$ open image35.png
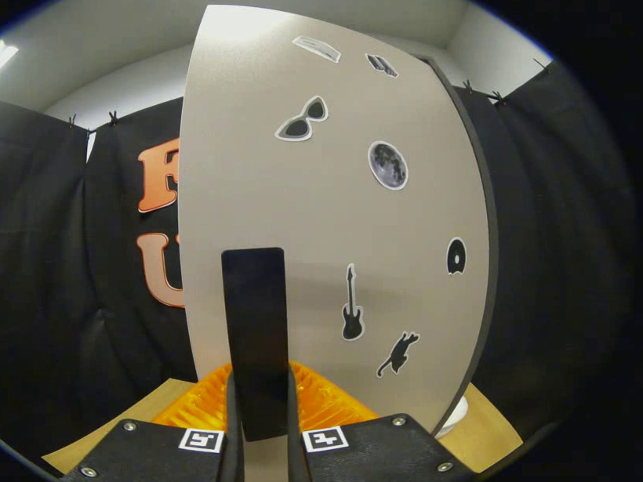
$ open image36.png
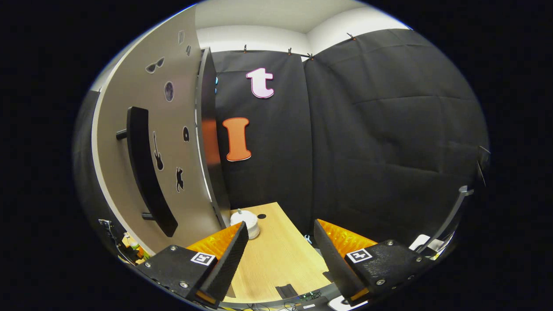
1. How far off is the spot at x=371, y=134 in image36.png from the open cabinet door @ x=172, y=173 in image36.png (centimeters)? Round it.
83
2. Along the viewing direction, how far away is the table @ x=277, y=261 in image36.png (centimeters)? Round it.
45
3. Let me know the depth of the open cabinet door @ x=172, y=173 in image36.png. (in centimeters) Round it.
20
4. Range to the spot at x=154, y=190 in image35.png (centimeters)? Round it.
88
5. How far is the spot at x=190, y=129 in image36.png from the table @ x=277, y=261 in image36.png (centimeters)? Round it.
66
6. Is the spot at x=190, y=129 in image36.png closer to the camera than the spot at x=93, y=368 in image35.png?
yes
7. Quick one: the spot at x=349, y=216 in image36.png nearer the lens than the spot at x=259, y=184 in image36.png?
yes
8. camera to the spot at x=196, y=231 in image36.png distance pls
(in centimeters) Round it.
24
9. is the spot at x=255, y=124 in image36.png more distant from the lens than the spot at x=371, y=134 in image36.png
yes
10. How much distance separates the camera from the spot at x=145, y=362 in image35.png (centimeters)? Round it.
73
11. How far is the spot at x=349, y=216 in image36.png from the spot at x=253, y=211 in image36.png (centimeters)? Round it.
67
